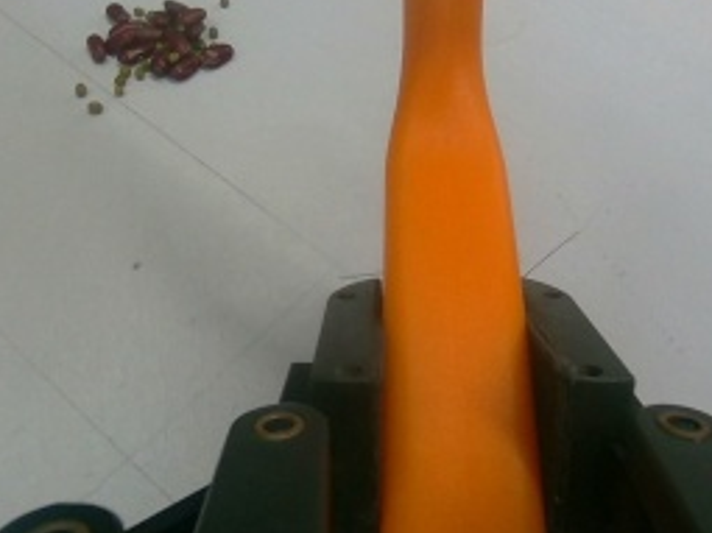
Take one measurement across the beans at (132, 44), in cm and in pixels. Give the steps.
Real size ≈ 4.8 cm
Edge pixels: (92, 55), (203, 27)
Size in pixels = √((203 − 92)² + (55 − 27)²) = 114 px
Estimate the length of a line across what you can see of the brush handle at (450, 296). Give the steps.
Real size ≈ 2.1 cm
Edge pixels: (384, 298), (520, 294)
Size in pixels = √((520 − 384)² + (298 − 294)²) = 136 px
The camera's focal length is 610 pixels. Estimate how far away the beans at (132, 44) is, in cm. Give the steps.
Distance = focal length × real size / size in pixels = 610 × 4.8 / 114 = 25.7 cm
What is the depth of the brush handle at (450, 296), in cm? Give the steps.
Distance = focal length × real size / size in pixels = 610 × 2.1 / 136 = 9.4 cm
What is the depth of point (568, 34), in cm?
30.5
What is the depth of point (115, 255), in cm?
21.0
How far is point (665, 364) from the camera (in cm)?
21.5
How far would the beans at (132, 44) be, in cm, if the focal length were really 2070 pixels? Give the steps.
Distance = focal length × real size / size in pixels = 2070 × 4.8 / 114 = 87.2 cm
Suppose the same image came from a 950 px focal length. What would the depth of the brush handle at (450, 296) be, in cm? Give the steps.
Distance = focal length × real size / size in pixels = 950 × 2.1 / 136 = 14.7 cm
